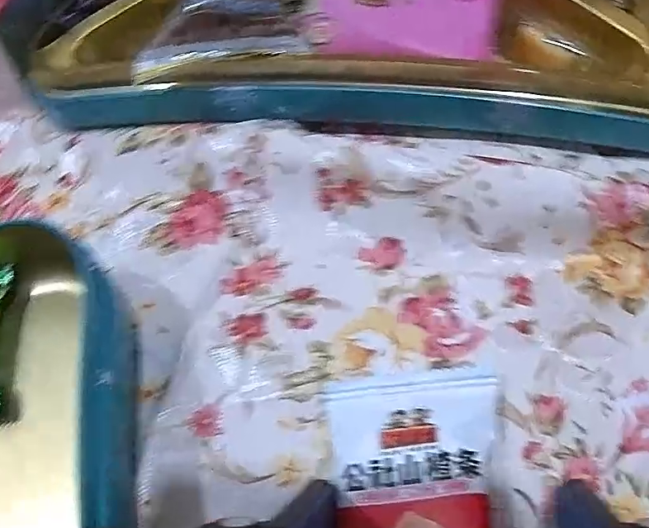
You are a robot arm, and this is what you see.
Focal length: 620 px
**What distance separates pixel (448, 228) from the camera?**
19.4cm.

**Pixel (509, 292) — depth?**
18.5cm.

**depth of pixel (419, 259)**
19.6cm.

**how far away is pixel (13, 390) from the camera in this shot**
18.9cm.

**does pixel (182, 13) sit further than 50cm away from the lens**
No.

